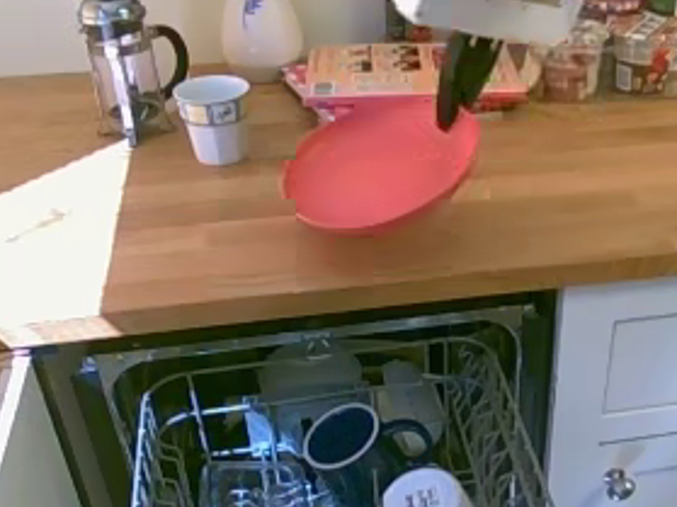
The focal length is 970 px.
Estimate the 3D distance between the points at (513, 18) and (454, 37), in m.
0.057
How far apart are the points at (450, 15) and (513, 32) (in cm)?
8.2
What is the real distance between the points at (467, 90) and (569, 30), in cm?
12.1
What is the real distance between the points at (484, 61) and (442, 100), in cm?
5.5
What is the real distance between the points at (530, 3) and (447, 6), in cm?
9.7
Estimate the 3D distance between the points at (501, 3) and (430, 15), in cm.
7.9
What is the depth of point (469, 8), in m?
0.866
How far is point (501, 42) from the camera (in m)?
0.924
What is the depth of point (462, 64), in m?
0.913
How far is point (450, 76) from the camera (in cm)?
93.2
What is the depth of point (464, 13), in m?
0.867
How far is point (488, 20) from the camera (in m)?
0.888
